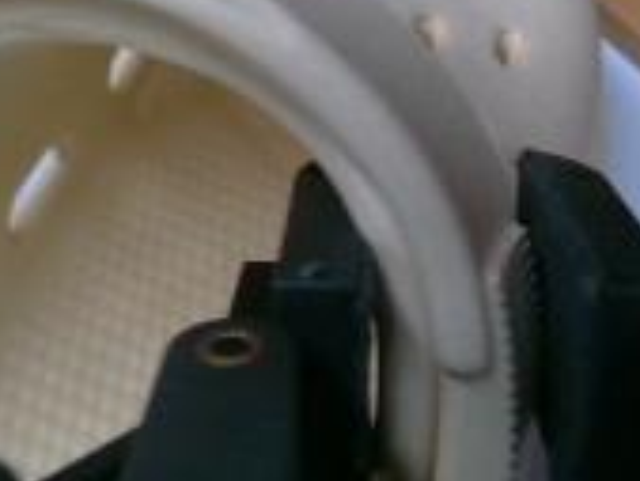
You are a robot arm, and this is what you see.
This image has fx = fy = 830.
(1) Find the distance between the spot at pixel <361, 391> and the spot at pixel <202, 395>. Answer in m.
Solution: 0.017m
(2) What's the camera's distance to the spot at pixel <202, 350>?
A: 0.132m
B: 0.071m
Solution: B
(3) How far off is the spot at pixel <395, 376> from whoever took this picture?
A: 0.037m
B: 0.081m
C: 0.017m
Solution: B
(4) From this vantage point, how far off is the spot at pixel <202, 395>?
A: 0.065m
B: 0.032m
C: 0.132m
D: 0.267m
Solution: A
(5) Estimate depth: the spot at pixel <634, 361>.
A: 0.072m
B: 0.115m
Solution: A
